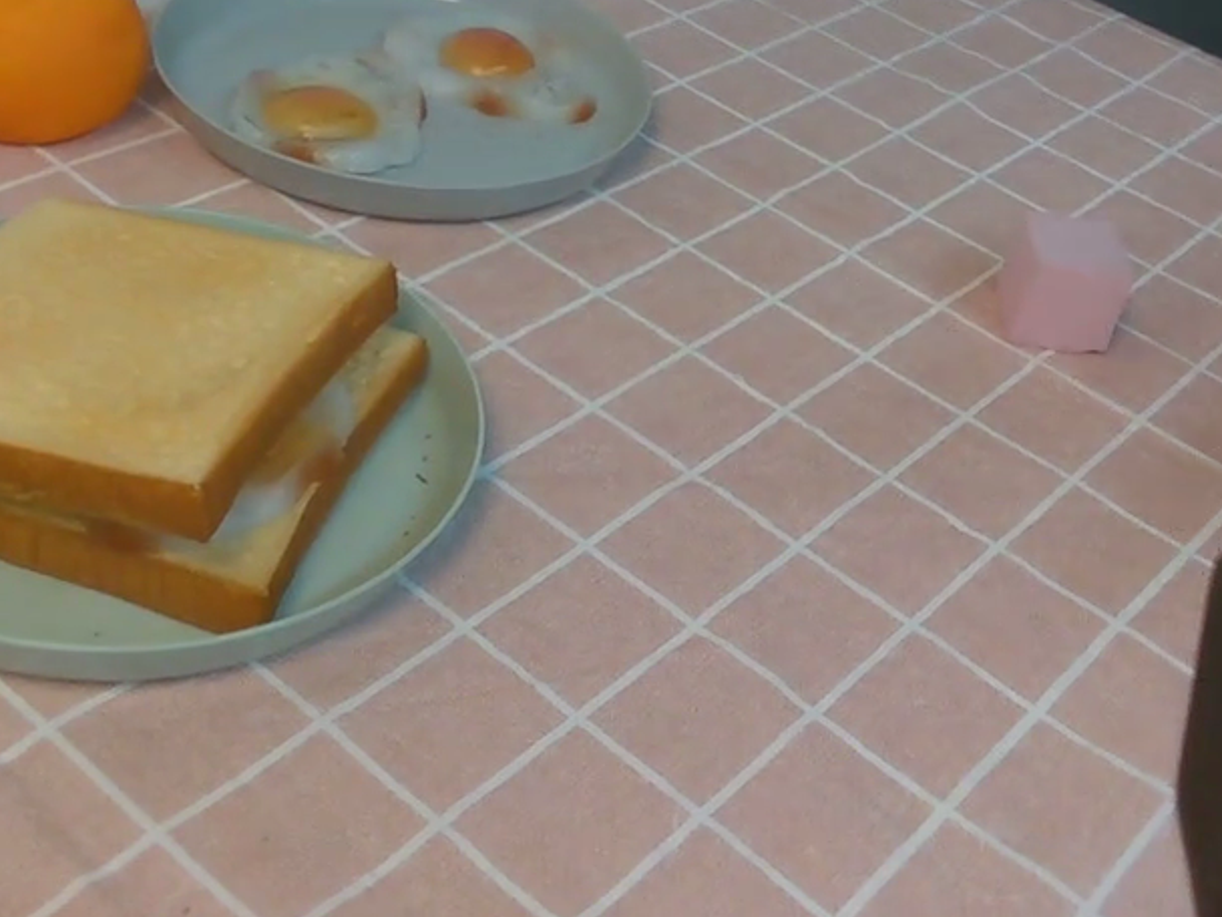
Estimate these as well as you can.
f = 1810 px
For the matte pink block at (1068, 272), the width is 4.7 cm.
